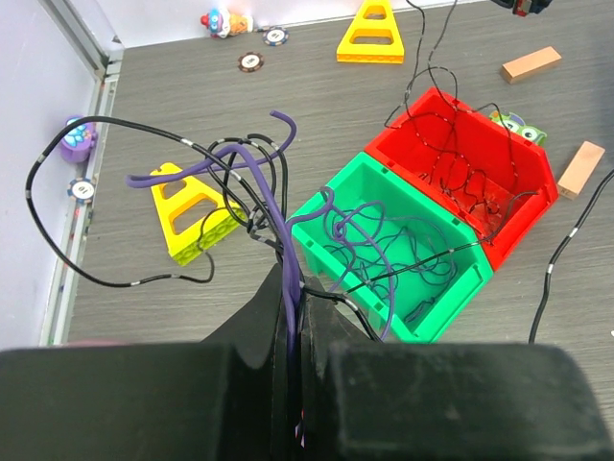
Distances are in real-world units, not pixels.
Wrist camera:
Report the point-to-point distance between the spot at pixel (x=213, y=36) and the spot at pixel (x=130, y=327). Tell me briefly. roughly 47.1cm
Report the point-to-point distance between the spot at pixel (x=521, y=231) and the spot at pixel (x=565, y=85). Tell me briefly. roughly 25.8cm
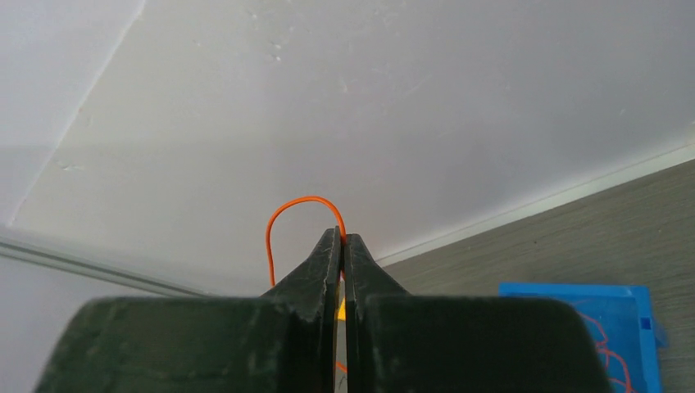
Report the point-to-point distance between the spot at pixel (x=88, y=63) and the spot at pixel (x=175, y=99). Tell me briefly. roughly 9.2cm
Report the point-to-point distance between the spot at pixel (x=107, y=97) and the spot at pixel (x=512, y=317). Tell me briefly. roughly 51.2cm
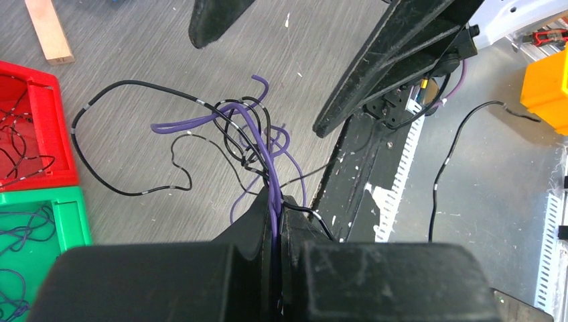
Report the point-to-point distance between the spot at pixel (x=178, y=172) and the spot at pixel (x=63, y=43). Tell me briefly. roughly 19.2cm
Report the point-to-point distance between the spot at pixel (x=308, y=88) and the spot at pixel (x=412, y=172). Tell me briefly. roughly 22.2cm
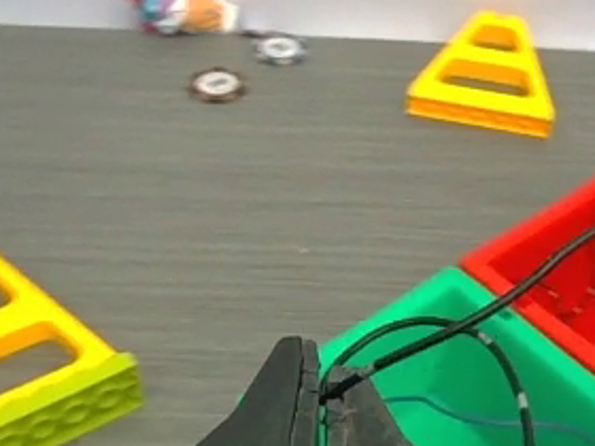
Report the point-to-point distance between the spot at pixel (x=593, y=81) and the spot at pixel (x=49, y=404). Tell me briefly. roughly 44.4cm
Report the point-to-point distance between the spot at pixel (x=54, y=124) and the spot at pixel (x=381, y=111). Tell me briefly. roughly 21.7cm
